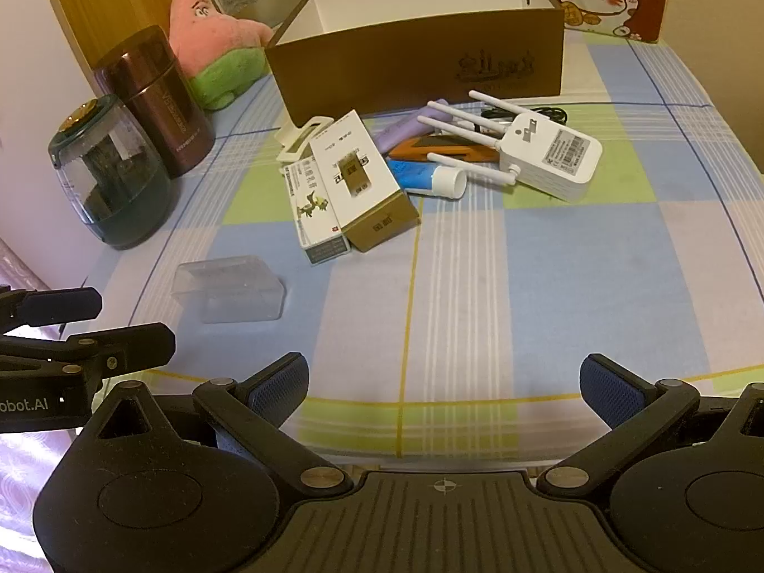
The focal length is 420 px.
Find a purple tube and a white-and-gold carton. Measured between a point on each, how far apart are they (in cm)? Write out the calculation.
Purple tube: at (401, 133), depth ≈ 43.2 cm
White-and-gold carton: at (362, 178), depth ≈ 34.1 cm
Gap in the image plane ≈ 7.0 cm
Depth gap = 43.2 − 34.1 = 9.1 cm
Straight-line distance = √(gap in the image plane² + depth gap²) = √(7.0² + 9.1²) = 11.5 cm
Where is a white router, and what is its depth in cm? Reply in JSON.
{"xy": [557, 156], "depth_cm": 34.4}
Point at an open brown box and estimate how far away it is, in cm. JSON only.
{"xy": [418, 55], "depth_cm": 43.0}
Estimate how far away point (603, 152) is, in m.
0.41
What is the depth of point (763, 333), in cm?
25.3
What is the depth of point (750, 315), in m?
0.27
